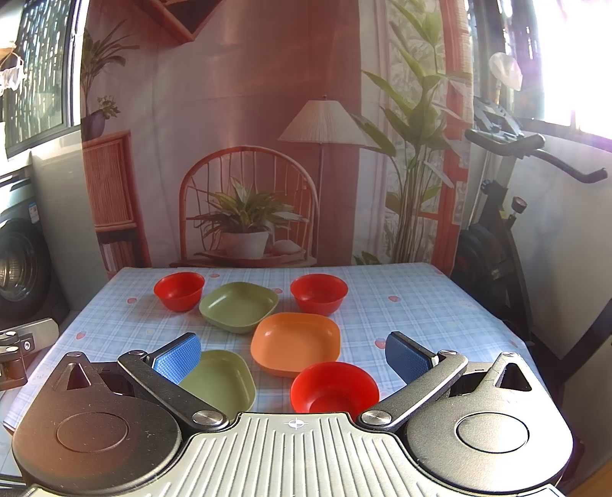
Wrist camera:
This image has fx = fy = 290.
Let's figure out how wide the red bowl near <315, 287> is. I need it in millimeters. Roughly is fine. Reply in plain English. About 111 mm across.
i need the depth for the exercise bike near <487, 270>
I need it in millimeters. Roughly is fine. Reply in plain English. I'd estimate 817 mm.
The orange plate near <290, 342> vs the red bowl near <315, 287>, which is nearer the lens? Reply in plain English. The orange plate, it seems.
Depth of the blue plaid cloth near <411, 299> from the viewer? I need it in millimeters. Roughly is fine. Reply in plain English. Approximately 611 mm.
